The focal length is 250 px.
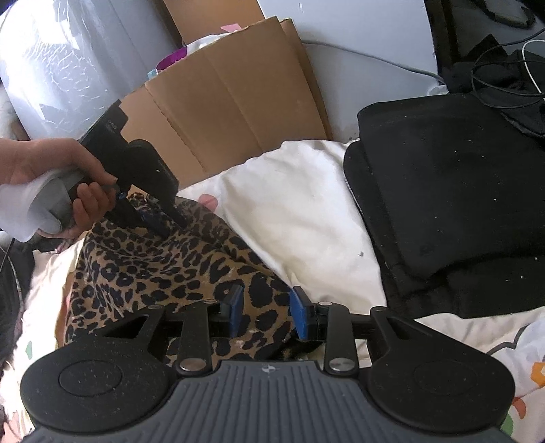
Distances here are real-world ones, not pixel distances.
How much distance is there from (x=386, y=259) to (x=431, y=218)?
0.048 meters

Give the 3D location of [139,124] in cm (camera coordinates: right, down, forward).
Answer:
(-23.4, -18.9, 37.2)

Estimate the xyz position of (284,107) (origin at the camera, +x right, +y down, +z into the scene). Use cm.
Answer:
(1.8, -17.4, 32.3)

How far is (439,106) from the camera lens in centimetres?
23.8

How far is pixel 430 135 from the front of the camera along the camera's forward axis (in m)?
0.207

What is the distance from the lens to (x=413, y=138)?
8.55 inches

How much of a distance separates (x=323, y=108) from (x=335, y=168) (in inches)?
4.52

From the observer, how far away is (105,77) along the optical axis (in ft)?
1.210

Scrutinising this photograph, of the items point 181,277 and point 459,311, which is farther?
point 181,277

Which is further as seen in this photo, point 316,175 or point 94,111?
point 94,111

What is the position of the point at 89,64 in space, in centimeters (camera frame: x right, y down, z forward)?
(-38.4, -35.3, 33.5)

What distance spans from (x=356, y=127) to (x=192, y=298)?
0.321 metres

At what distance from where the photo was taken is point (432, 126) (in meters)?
0.215

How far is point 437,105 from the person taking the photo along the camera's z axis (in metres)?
0.242

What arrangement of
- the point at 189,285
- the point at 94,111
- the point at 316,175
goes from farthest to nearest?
the point at 94,111, the point at 316,175, the point at 189,285

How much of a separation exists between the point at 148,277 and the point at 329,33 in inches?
14.98

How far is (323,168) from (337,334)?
0.238 meters

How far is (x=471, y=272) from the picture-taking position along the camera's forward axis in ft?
0.419

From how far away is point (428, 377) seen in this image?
0.147 feet

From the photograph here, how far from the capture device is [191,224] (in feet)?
0.983

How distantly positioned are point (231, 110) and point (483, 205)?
334 millimetres

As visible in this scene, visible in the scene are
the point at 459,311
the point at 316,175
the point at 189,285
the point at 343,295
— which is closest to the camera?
the point at 459,311

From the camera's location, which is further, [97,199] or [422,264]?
[97,199]
